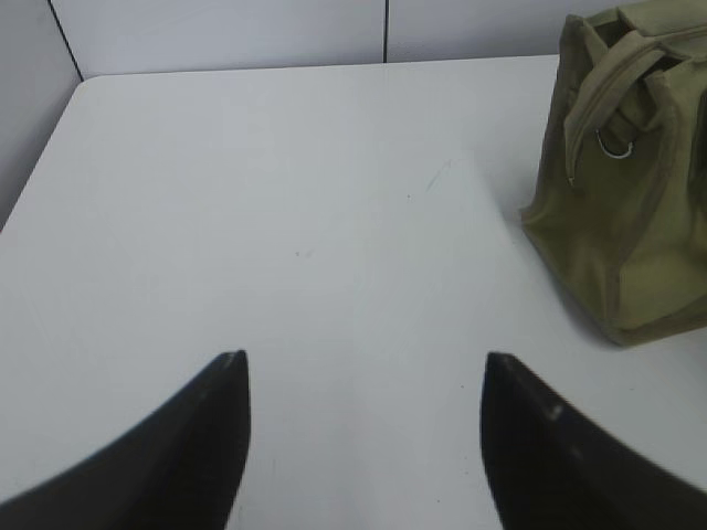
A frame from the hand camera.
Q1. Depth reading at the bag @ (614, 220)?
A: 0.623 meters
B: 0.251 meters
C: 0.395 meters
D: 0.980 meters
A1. C: 0.395 meters

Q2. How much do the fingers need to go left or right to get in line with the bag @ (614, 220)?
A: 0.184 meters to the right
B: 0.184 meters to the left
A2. A: 0.184 meters to the right

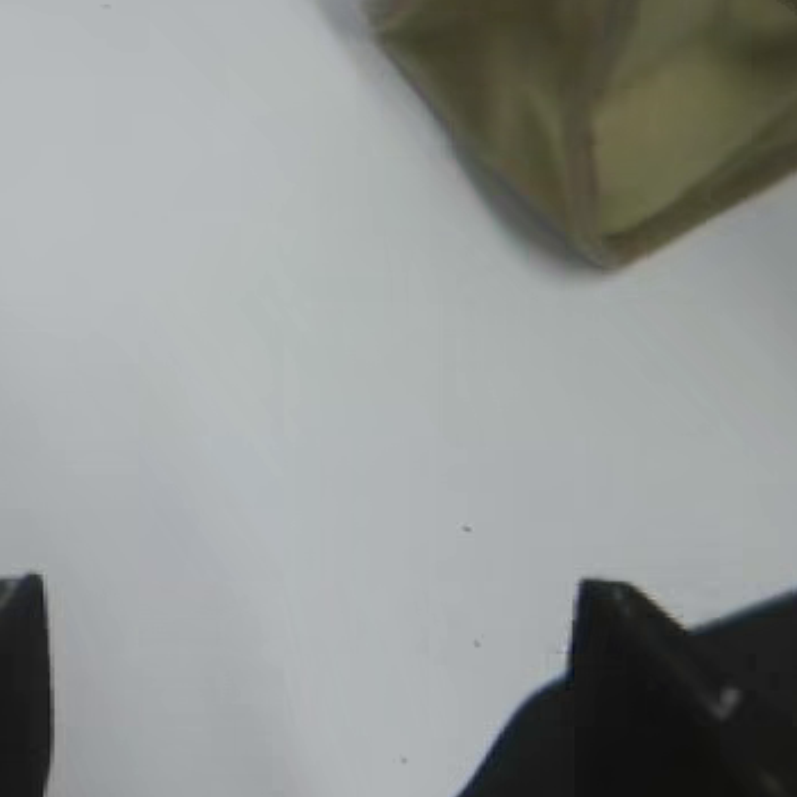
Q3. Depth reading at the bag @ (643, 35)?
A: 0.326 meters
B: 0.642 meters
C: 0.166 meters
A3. A: 0.326 meters

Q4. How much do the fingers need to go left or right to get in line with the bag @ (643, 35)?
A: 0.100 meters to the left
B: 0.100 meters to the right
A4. B: 0.100 meters to the right

